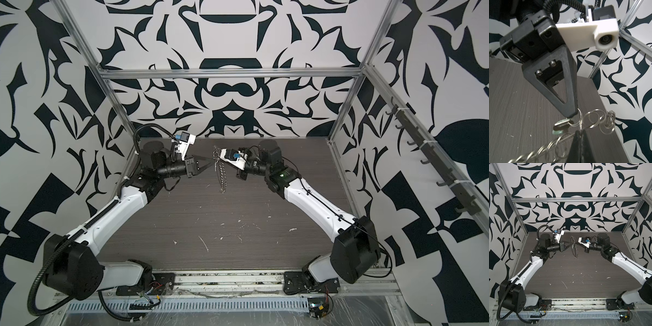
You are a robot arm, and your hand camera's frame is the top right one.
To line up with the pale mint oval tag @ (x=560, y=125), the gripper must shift left.
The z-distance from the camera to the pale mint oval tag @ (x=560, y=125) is 0.11 m.
